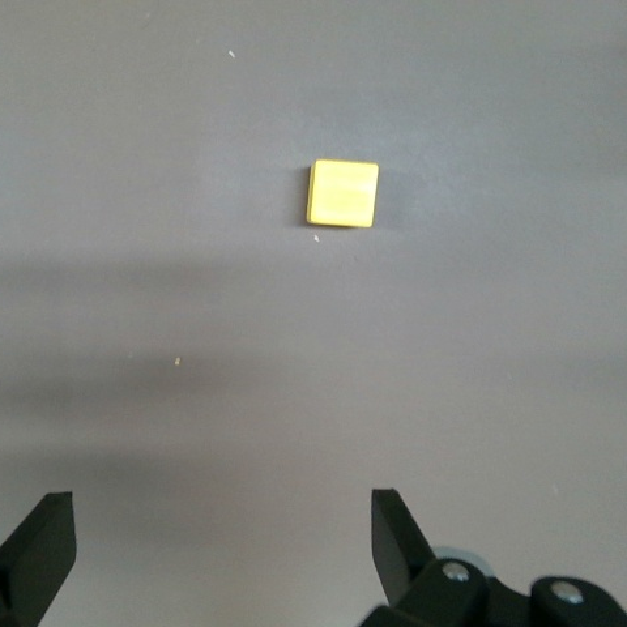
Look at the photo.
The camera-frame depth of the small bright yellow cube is 39.2 cm.
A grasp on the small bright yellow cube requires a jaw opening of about 5.1 cm.
